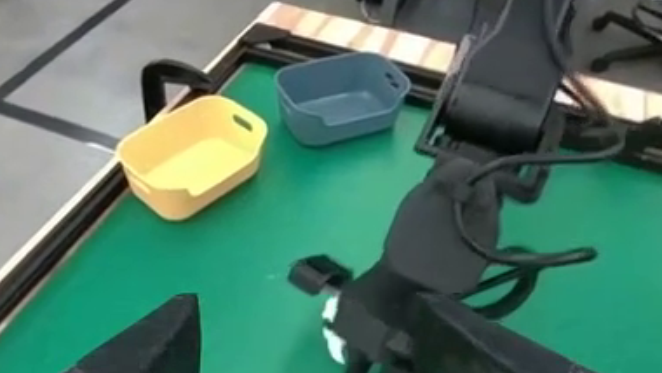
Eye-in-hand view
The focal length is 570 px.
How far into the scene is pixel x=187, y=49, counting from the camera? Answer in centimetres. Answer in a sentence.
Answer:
It's about 261.0 centimeters away.
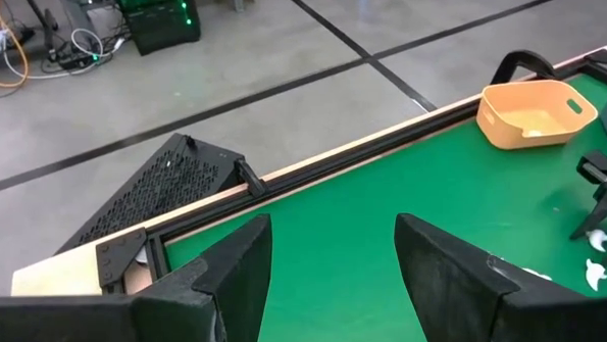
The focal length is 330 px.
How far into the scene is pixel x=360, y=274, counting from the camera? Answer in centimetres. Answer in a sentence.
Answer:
It's about 41.2 centimeters away.
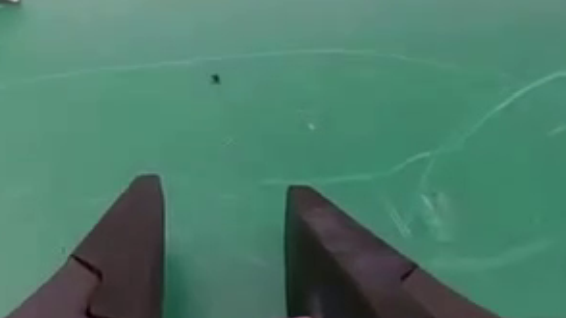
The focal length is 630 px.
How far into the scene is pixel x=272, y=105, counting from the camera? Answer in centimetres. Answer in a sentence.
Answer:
It's about 11.9 centimeters away.
